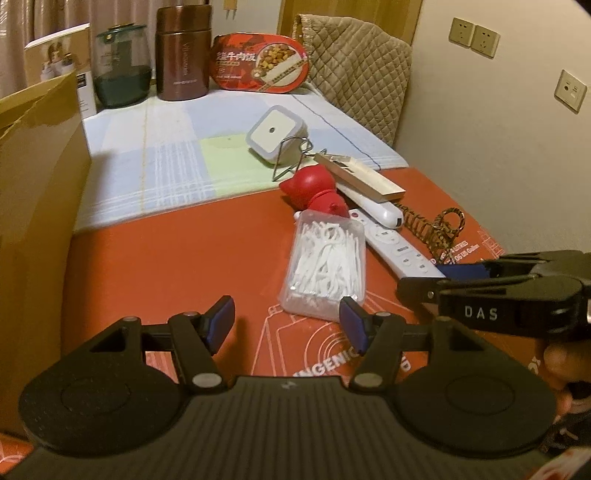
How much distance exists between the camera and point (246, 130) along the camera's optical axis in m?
0.384

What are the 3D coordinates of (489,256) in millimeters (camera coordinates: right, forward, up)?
(240, 266, -26)

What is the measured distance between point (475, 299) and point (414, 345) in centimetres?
5.7

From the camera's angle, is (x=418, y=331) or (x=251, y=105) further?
(x=251, y=105)

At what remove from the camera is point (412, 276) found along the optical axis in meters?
0.206

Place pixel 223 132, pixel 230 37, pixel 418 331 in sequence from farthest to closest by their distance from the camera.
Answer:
pixel 230 37 > pixel 223 132 > pixel 418 331

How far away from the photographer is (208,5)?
360 mm

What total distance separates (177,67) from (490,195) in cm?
87.4

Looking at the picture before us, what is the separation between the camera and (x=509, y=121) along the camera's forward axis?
53.6cm

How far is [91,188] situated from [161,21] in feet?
1.129

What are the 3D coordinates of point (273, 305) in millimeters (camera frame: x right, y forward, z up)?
(-11, 196, -52)

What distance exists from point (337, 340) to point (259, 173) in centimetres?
20.3

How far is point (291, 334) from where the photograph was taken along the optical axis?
181mm

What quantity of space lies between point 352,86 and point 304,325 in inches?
27.63

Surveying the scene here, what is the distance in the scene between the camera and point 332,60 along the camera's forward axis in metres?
0.600

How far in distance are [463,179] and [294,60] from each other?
0.628 meters

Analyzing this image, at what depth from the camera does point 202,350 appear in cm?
7.5

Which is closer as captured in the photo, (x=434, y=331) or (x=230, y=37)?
(x=434, y=331)

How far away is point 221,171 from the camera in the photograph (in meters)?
0.303

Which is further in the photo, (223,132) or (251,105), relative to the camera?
(251,105)

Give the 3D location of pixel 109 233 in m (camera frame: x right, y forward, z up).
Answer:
(-0.168, 0.219, 0.001)

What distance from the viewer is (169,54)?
390 mm

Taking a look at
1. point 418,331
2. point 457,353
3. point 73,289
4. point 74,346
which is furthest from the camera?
point 73,289
